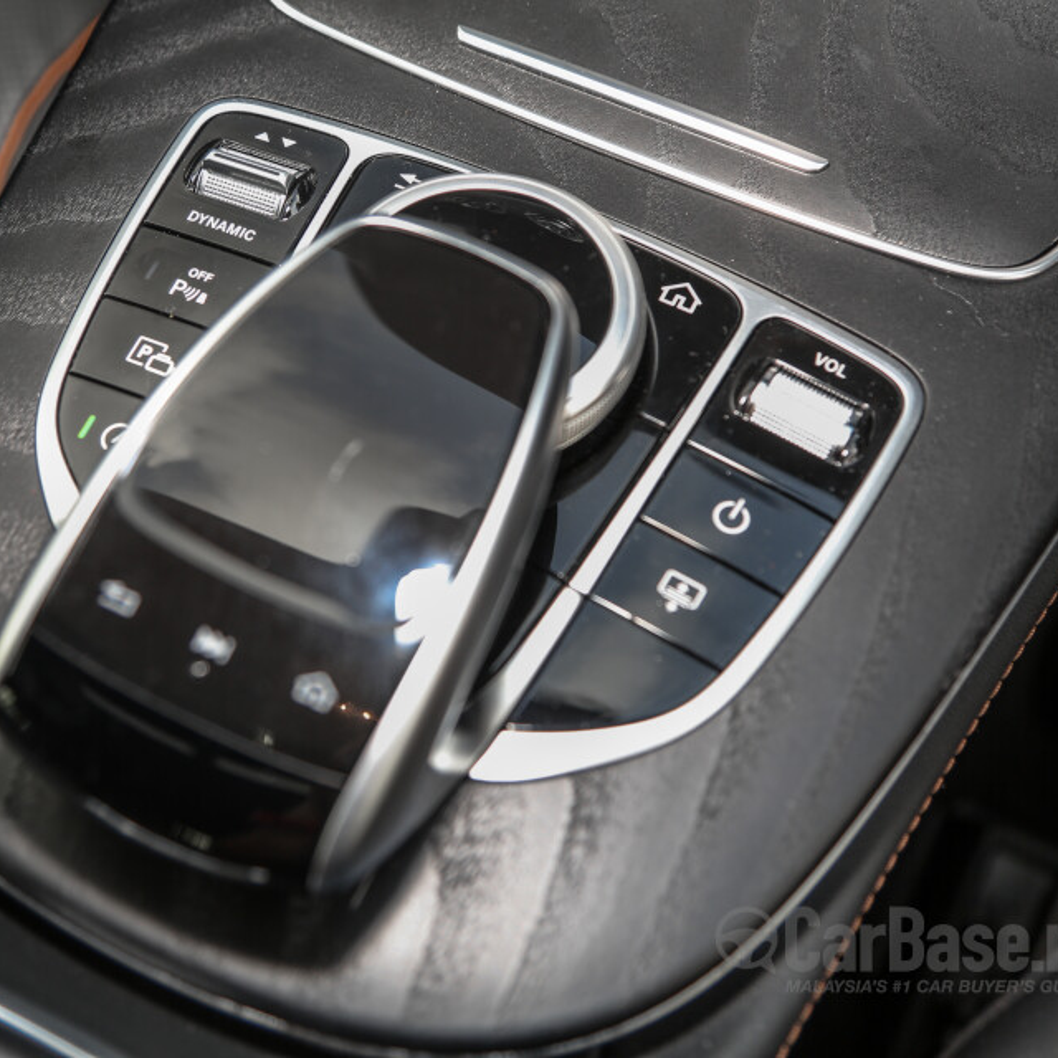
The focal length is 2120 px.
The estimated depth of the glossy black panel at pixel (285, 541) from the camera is 36.6 centimeters.
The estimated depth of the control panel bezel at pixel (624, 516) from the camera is 39.6 centimeters.
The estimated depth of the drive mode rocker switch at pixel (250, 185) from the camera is 42.9 centimeters.
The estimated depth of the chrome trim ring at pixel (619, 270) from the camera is 40.3 centimeters.
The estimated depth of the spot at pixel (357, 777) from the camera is 36.0 centimeters.
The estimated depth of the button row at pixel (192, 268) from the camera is 42.3 centimeters.
